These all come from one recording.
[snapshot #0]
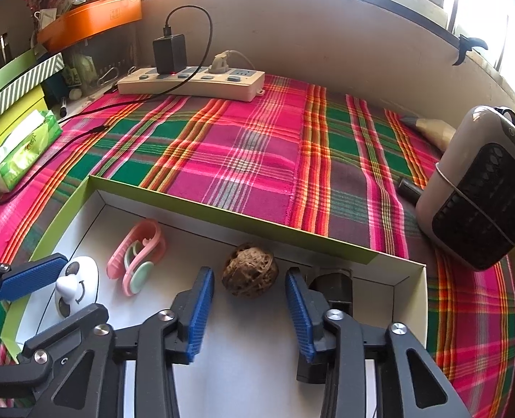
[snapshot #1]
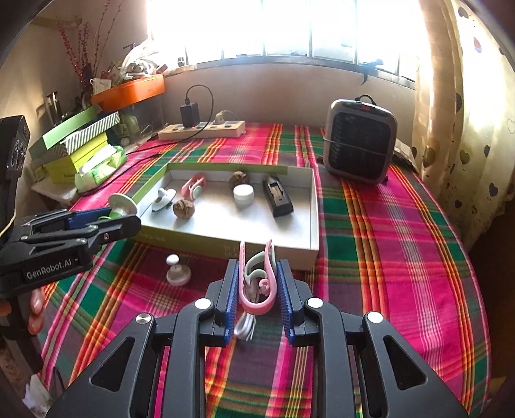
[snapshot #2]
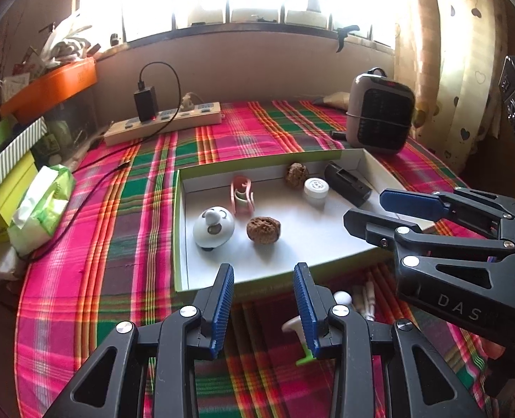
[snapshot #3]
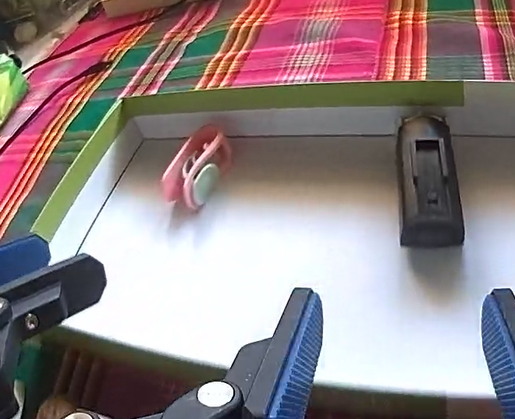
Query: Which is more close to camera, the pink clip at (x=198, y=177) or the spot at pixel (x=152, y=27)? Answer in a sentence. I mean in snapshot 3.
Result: The pink clip at (x=198, y=177) is closer.
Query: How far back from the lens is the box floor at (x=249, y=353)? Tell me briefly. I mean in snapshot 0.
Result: Estimated at 10.3 centimeters.
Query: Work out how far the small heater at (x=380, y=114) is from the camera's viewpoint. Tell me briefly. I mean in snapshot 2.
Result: Roughly 27.9 centimeters from the viewpoint.
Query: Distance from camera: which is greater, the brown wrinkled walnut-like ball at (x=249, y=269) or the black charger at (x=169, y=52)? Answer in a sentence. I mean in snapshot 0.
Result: The black charger is further away.
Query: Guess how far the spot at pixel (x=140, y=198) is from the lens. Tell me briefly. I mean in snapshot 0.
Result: Estimated at 13.0 centimeters.
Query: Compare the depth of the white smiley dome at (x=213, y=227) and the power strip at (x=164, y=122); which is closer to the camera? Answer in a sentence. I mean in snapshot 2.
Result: That's the white smiley dome.
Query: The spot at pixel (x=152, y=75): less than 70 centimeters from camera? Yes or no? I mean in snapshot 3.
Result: yes
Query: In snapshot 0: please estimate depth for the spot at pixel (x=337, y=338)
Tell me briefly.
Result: 6.4 centimeters, roughly.
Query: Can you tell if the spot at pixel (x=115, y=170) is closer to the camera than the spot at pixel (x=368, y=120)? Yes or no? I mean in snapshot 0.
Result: yes
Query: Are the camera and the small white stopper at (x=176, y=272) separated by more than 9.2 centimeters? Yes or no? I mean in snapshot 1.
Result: yes
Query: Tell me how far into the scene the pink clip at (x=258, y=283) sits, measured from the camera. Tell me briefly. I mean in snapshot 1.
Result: 11.4 centimeters from the camera.
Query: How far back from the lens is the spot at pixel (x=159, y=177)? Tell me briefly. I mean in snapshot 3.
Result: Around 27.9 centimeters.
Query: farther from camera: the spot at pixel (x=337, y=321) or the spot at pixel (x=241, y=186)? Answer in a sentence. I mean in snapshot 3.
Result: The spot at pixel (x=241, y=186) is deeper.
